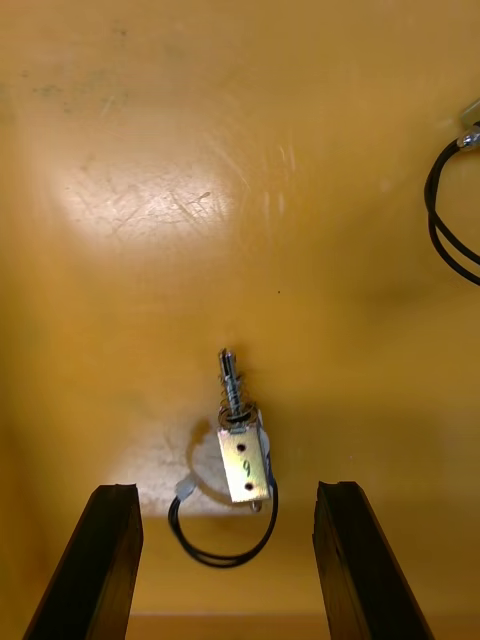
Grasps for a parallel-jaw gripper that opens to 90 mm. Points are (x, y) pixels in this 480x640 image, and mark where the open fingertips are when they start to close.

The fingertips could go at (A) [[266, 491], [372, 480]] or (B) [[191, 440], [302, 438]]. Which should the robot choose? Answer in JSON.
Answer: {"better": "B", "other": "finger_hits_object"}

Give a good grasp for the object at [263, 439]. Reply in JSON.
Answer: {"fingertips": [[190, 420], [298, 413]]}

